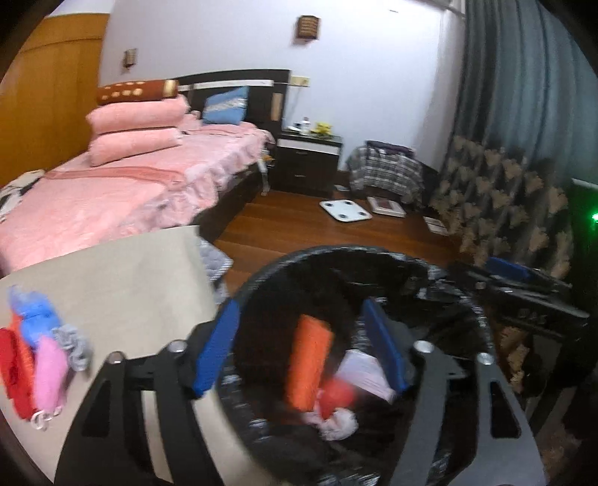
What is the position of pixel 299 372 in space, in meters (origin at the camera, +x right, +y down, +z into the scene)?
(-0.002, 0.163, 0.265)

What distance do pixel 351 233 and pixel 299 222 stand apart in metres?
0.337

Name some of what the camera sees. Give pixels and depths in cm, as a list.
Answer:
- orange sponge-like block (308, 363): 27.4 cm
- black bag (348, 258): 35.4 cm
- beige table (123, 284): 25.1 cm

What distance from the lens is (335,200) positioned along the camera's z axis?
1.794m

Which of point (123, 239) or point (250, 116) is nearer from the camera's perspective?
point (123, 239)

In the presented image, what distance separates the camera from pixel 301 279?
33.0 centimetres

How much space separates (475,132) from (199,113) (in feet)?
7.641

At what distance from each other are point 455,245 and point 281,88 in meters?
1.899

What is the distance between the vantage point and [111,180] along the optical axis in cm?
68.0

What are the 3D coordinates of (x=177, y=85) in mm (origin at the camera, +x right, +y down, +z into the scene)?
(-722, -942, 955)

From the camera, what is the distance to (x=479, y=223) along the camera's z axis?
1.100 metres

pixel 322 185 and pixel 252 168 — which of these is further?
pixel 322 185

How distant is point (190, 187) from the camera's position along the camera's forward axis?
34.07 inches

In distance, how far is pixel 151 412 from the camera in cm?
13.4

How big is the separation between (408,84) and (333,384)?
2.185 metres

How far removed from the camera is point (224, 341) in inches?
3.59

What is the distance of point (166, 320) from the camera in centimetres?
22.4

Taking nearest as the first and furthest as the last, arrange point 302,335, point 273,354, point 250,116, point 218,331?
point 218,331, point 273,354, point 302,335, point 250,116
